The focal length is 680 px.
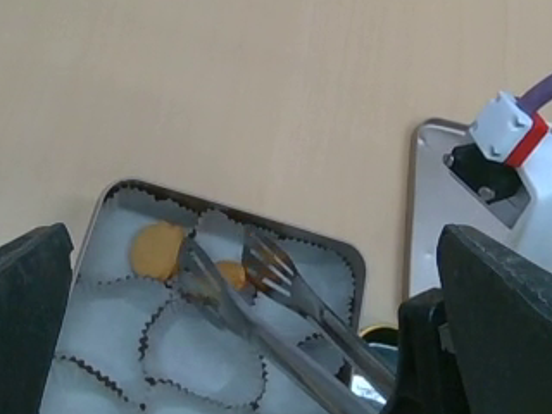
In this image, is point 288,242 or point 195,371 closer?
point 195,371

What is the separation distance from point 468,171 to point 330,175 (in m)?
0.293

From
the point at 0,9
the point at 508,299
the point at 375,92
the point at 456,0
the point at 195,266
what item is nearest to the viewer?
the point at 508,299

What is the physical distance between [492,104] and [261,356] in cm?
26.0

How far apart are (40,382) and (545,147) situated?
0.175 m

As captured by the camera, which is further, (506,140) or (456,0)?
(456,0)

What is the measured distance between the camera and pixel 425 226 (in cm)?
53.7

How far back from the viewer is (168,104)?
50.5 cm

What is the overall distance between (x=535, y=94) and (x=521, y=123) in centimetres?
2.1

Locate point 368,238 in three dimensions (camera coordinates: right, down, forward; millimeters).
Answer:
(71, 24, 522)

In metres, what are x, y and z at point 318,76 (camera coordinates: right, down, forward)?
(0.035, -0.108, 0.551)

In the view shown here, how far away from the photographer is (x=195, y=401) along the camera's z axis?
1.406ft

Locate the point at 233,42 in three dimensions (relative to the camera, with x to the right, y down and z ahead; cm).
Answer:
(-3.4, -13.3, 53.8)

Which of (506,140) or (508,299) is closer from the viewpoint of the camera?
(508,299)

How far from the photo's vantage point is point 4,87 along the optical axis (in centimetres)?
47.2

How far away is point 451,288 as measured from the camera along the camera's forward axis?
14.4 cm

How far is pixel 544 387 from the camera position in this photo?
0.311 feet

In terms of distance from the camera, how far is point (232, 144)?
1.677 ft

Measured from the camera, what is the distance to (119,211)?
45.8cm

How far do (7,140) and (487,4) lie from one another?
1.468 feet

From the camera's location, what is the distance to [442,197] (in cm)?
55.0

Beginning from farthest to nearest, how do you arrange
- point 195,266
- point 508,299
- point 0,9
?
point 0,9, point 195,266, point 508,299

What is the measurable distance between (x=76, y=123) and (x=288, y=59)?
178mm
